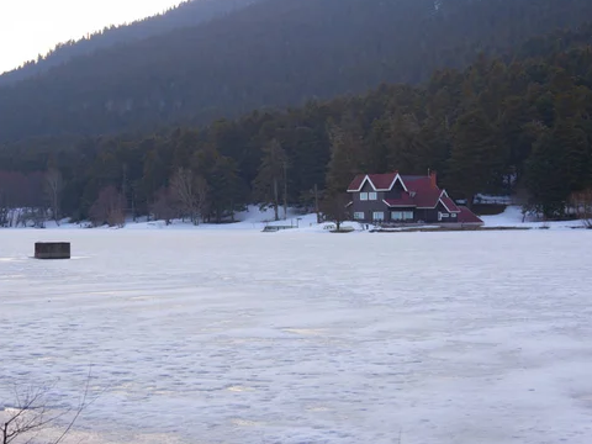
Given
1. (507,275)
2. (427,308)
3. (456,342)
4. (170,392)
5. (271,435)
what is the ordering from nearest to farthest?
1. (271,435)
2. (170,392)
3. (456,342)
4. (427,308)
5. (507,275)

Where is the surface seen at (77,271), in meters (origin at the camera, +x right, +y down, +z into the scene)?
(-7.58, 1.73, 27.47)

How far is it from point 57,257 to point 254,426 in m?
29.7

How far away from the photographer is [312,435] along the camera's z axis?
7219 millimetres

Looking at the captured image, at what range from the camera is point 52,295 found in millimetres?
19349

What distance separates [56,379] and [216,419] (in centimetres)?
280

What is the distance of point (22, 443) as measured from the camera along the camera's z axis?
7.05m

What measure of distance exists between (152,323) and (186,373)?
4.61 m

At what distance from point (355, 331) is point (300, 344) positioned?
1.57m

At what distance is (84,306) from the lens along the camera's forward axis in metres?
17.1

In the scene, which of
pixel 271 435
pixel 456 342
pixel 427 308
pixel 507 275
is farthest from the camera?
pixel 507 275

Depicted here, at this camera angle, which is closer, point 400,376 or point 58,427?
point 58,427

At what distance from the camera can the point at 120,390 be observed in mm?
9029

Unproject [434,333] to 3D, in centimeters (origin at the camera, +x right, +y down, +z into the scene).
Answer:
(223, 179, 1285)

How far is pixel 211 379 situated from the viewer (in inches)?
376

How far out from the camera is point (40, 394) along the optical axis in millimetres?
8775

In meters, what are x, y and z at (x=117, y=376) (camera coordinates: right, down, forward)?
(-2.18, 1.90, 9.73)

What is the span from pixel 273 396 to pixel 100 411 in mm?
1838

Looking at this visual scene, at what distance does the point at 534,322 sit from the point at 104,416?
8602mm

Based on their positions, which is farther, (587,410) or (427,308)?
(427,308)

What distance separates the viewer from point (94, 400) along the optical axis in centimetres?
856

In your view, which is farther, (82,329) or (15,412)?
(82,329)

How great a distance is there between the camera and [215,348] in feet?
38.2
